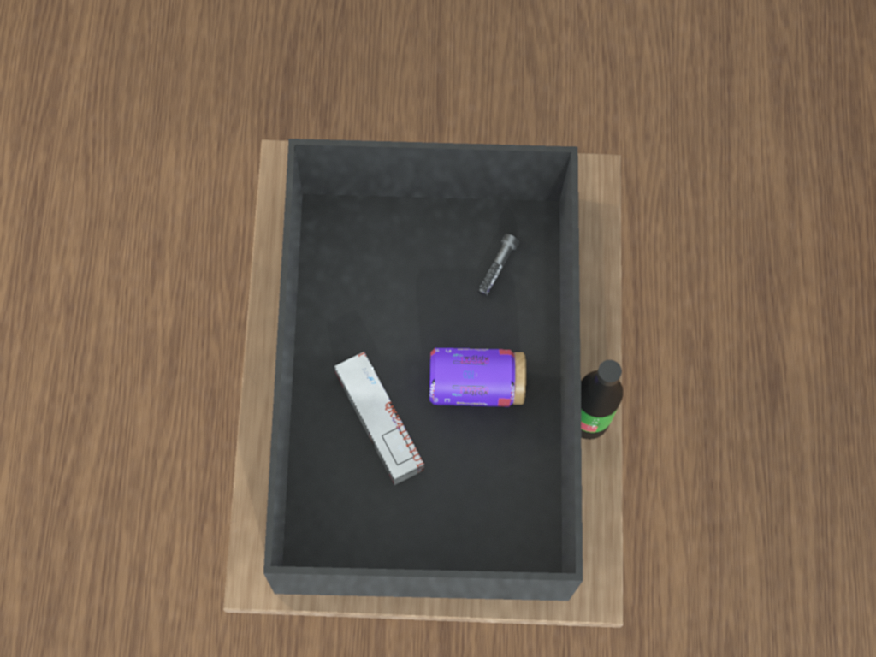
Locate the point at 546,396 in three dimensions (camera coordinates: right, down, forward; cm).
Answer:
(15.4, 9.7, 210.6)

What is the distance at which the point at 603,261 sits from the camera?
7.145ft

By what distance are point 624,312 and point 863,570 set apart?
0.651m

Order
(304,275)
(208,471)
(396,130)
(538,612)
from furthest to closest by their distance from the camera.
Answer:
(396,130), (208,471), (304,275), (538,612)

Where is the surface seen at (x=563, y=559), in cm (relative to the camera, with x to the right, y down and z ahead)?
(17.1, 31.5, 201.6)

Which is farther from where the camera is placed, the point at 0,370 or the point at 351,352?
the point at 0,370

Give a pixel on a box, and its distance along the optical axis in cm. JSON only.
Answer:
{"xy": [379, 418], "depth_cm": 205.1}

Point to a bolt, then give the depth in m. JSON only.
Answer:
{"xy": [498, 263], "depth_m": 2.149}

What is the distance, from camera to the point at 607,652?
8.732ft

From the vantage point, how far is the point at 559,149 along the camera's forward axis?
204.7 cm

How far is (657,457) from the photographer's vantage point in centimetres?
278.0

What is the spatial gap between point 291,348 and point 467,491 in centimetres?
31.7

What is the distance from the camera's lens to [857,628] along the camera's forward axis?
2685mm

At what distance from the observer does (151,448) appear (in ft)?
9.068

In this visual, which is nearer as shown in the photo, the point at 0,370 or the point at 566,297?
the point at 566,297

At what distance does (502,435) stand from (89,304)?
3.606 feet

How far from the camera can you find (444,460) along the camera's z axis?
2073 mm

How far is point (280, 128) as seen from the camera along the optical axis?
2.982 m

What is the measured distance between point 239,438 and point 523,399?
40.1cm
